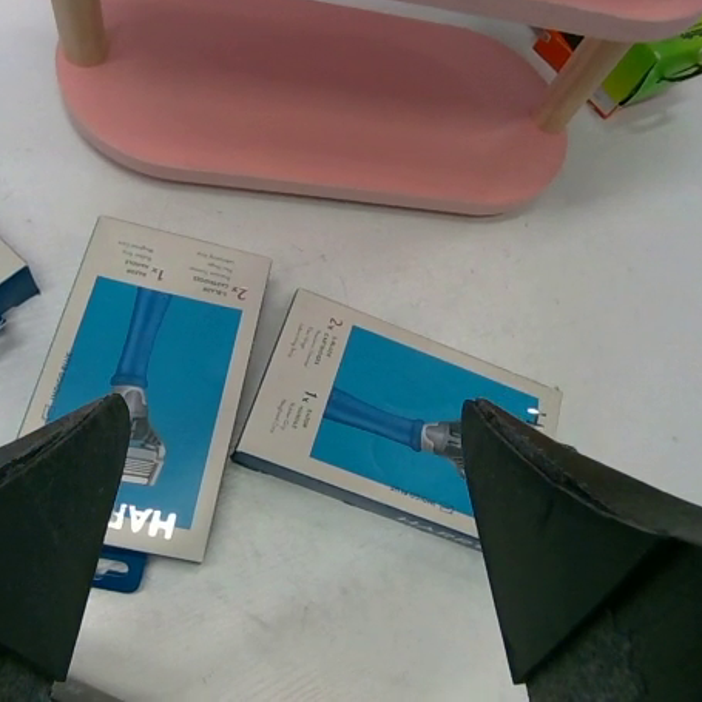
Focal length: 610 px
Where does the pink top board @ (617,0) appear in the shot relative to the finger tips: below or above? above
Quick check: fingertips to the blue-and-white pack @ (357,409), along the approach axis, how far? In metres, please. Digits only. 0.118
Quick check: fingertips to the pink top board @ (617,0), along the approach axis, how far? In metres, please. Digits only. 0.249
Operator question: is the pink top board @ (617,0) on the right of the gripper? yep
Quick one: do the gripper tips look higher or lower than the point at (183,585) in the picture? higher
